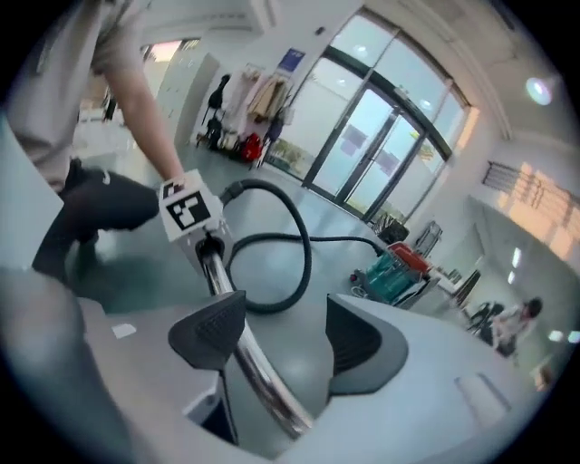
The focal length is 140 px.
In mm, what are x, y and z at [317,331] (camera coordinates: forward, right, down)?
(516, 137, 458)

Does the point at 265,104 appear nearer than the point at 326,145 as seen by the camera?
Yes

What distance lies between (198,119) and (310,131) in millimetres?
2251

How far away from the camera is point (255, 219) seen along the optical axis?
1011 millimetres

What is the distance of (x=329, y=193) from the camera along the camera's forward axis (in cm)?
281.1

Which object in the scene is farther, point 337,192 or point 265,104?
point 337,192

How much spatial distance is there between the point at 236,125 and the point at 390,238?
3.600 metres

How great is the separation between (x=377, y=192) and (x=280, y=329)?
3193mm

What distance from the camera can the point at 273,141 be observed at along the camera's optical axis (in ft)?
6.312

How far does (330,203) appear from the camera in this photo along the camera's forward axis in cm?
273.6

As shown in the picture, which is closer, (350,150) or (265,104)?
(265,104)

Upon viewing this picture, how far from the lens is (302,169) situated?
8.713 feet

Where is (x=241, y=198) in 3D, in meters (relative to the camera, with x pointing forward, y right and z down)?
(1.176, -0.399, -0.252)

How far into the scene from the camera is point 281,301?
57.6 centimetres

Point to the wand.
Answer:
(245,357)

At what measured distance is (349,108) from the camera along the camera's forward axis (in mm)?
1957

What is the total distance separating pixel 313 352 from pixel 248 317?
29.1 cm

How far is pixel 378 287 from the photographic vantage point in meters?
0.768
